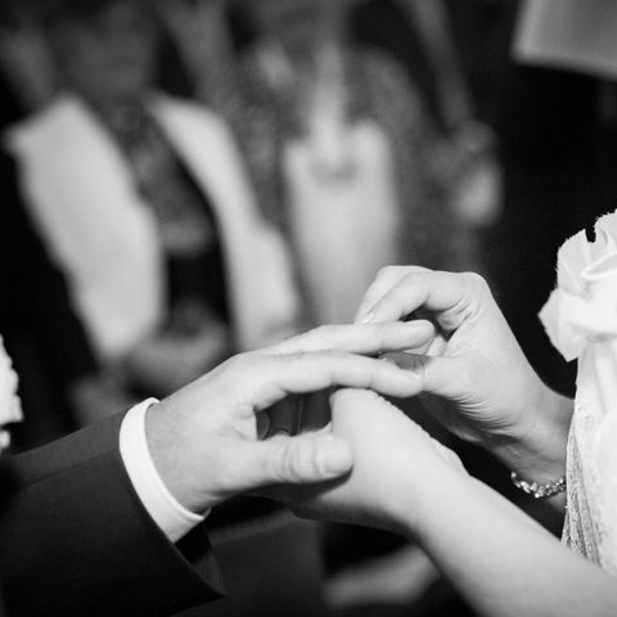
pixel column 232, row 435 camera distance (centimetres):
69.4
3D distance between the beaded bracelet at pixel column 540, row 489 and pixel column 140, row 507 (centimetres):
24.6
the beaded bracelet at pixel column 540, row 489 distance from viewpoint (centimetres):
81.1
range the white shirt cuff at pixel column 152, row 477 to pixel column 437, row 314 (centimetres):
18.7
